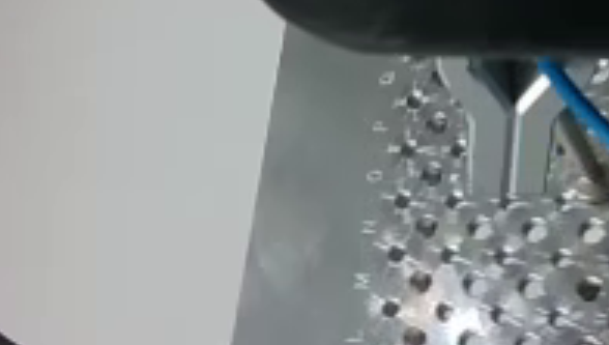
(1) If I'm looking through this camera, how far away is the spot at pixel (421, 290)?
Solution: 33.4 cm, roughly.
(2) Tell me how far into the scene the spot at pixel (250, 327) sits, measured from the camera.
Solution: Around 35.7 cm.
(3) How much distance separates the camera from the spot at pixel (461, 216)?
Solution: Depth: 33.5 cm.
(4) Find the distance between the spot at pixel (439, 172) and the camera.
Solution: 34.7 cm, roughly.
